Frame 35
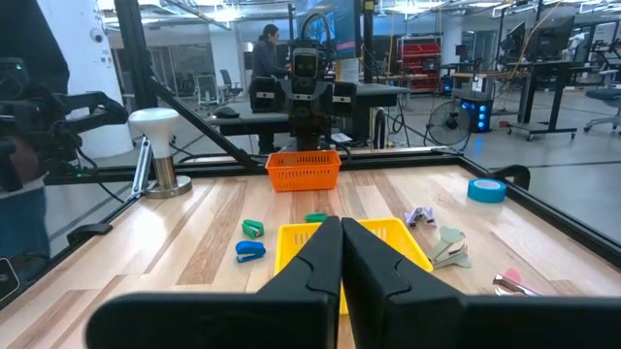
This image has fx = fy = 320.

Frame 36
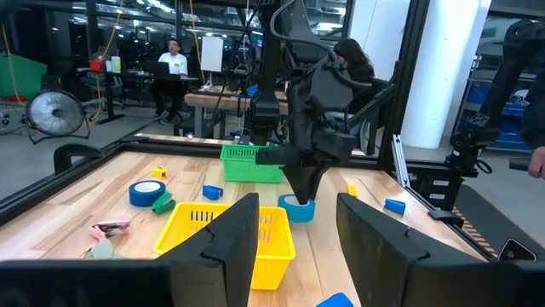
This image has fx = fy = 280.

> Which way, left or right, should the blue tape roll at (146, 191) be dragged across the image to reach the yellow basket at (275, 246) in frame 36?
right
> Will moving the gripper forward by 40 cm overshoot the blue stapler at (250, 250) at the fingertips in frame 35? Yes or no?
yes
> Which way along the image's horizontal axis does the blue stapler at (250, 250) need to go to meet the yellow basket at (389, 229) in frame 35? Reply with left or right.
right
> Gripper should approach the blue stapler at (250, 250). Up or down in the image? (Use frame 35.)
down
